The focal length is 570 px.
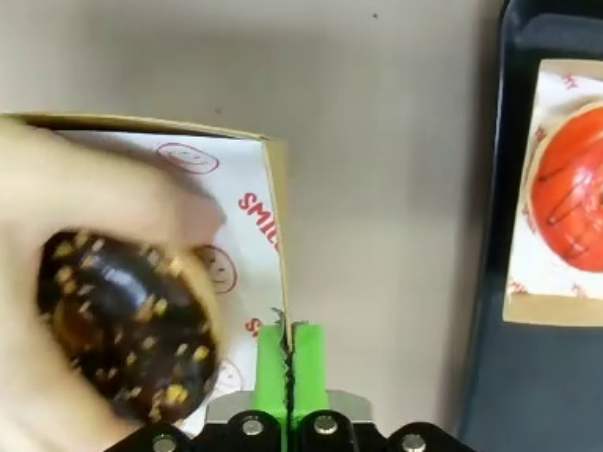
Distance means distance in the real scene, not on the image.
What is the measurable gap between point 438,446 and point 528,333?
0.269 meters

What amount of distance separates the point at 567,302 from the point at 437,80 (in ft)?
0.497

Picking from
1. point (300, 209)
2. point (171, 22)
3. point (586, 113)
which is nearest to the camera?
point (586, 113)

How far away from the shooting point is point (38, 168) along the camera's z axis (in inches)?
5.38

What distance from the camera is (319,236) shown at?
13.07 inches

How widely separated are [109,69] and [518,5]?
0.745ft

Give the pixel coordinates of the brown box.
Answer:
(187,248)

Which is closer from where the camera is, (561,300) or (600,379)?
(561,300)

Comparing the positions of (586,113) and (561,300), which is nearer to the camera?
(586,113)

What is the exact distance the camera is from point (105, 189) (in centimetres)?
14.2

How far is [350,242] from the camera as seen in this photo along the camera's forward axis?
33.3 centimetres

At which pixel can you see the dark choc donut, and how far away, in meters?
[131,328], 0.158 meters

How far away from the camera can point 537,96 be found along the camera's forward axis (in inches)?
10.60

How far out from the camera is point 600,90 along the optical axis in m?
0.262

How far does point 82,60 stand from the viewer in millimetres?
303

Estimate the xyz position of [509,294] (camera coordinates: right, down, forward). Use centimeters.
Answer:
(11.9, 3.9, 30.9)

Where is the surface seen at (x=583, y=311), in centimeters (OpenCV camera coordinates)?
(16.9, 5.2, 31.1)

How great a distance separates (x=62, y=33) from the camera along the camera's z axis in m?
0.298

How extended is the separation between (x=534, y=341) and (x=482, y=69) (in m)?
0.175
